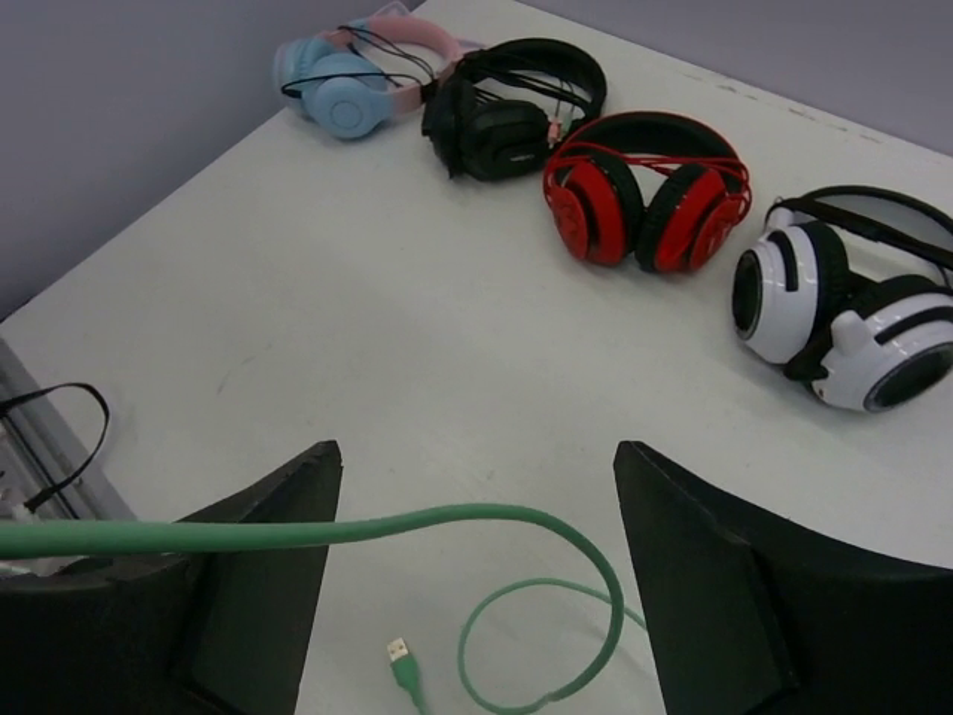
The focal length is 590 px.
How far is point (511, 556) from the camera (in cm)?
40.6
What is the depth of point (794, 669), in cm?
6.7
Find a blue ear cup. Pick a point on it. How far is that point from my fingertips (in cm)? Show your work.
Where the fingertips would meet: pixel (476, 454), depth ~ 14.9 cm
Blue ear cup: pixel (349, 105), depth ~ 60.0 cm
Forward = object depth - fingertip depth = 60.0 - 14.9 = 45.1 cm
Right of the fingertips ~ -13.7 cm
Down from the fingertips ~ -28.8 cm
Straight-line distance = sqrt(forward**2 + right**2 + down**2) = sqrt(45.1**2 + (-13.7)**2 + (-28.8)**2) = 55.2 cm
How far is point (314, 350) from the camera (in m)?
0.52
